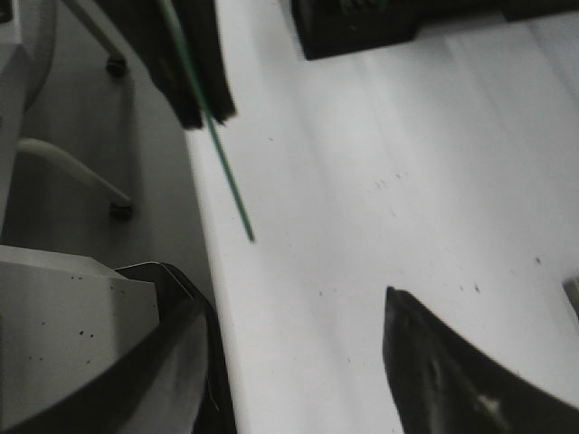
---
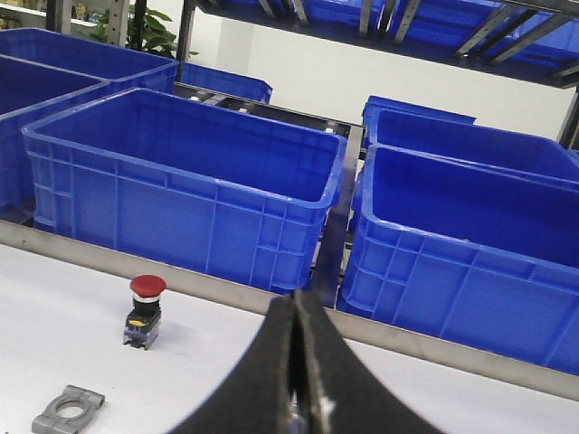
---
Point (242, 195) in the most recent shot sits 57 centimetres from the camera.
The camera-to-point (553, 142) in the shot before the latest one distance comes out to 34 centimetres.
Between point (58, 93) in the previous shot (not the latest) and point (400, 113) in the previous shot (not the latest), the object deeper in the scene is point (58, 93) in the previous shot (not the latest).
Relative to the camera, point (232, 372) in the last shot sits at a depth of 8 centimetres.
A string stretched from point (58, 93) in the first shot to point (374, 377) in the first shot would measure 128 centimetres.
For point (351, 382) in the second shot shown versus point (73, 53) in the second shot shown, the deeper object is point (73, 53) in the second shot shown.
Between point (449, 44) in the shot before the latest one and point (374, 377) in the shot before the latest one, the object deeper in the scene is point (449, 44) in the shot before the latest one.
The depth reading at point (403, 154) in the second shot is 83 centimetres.
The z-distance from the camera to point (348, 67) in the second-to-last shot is 36 centimetres.
